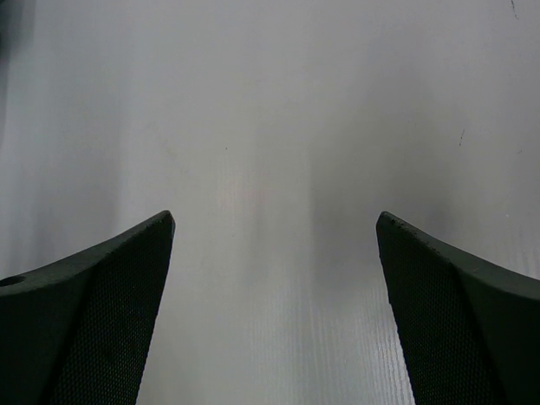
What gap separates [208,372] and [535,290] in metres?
0.268

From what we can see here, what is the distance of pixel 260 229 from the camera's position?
28.9 cm

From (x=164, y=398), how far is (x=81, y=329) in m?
0.263

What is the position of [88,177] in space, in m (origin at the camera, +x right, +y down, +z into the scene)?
(-0.231, -0.032, 0.431)

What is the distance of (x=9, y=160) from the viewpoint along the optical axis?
0.550 m

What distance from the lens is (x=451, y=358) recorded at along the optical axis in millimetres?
88

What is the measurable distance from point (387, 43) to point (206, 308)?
0.884 ft

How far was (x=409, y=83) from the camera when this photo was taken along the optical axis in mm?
253

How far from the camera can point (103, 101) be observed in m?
0.457

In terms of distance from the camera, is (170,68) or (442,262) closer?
(442,262)

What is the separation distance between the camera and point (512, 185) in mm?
207

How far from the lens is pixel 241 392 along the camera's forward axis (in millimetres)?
265

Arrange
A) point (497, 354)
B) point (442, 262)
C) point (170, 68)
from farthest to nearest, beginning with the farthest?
point (170, 68) > point (442, 262) > point (497, 354)

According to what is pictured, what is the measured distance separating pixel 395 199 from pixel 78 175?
39.9 cm

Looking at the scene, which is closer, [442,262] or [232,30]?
[442,262]

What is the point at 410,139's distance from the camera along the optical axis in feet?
0.799

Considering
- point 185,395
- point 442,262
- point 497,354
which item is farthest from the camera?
point 185,395

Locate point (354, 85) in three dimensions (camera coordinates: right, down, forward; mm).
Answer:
(69, -96, 277)

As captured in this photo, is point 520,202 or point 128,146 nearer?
point 520,202

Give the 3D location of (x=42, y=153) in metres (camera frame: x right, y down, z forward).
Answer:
(-0.339, -0.074, 0.505)

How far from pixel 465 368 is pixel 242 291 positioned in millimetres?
218

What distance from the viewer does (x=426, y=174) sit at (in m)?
0.233

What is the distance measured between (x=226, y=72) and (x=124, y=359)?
309mm
